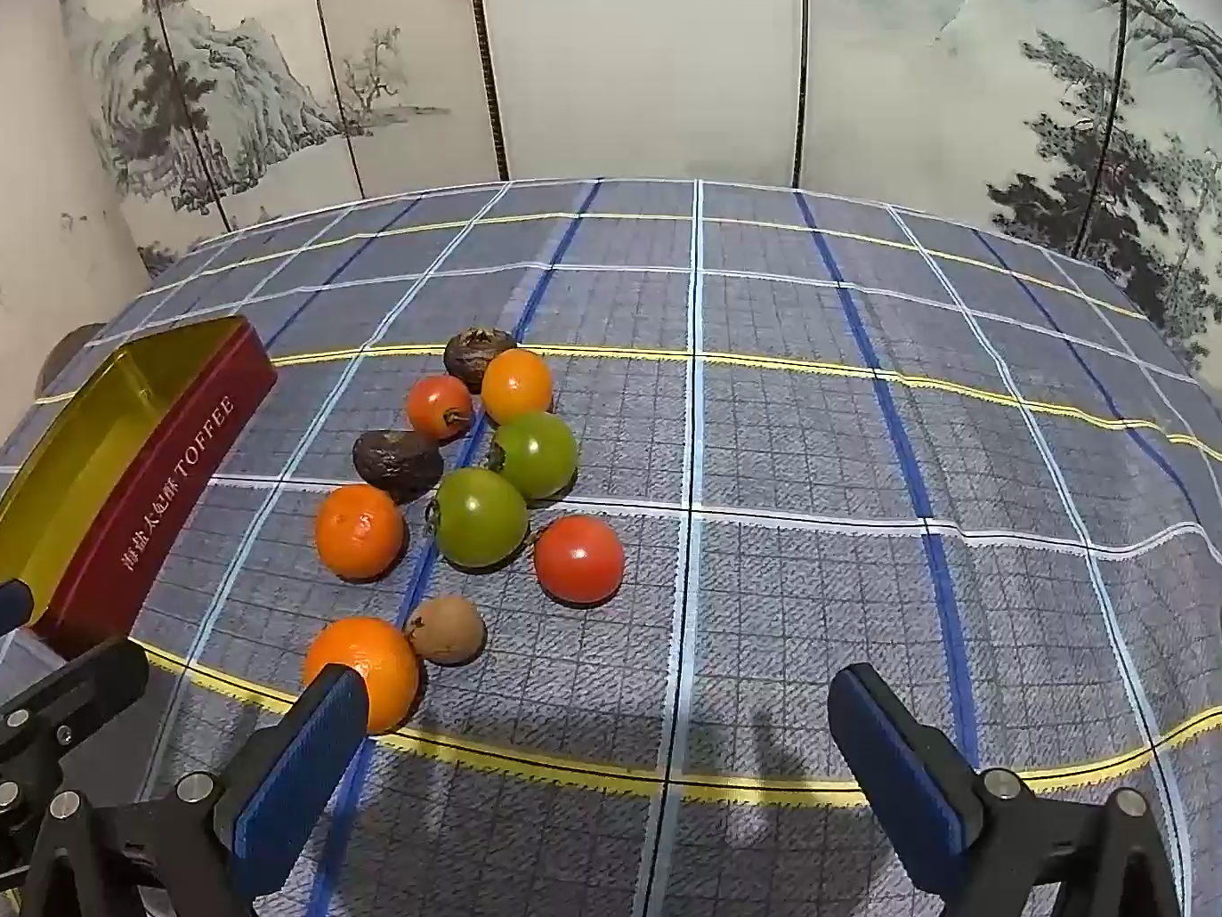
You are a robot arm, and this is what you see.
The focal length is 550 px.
Input: If the items were numbered upward starting from the bottom of the picture, which of the small orange fruit near (x=376, y=649) or the smaller red tomato near (x=441, y=403) gets the larger number?
Output: the smaller red tomato
Input: Would the lens need a shorter focus distance for the small orange fruit near (x=376, y=649) than for the smaller red tomato near (x=441, y=403)?
Output: yes
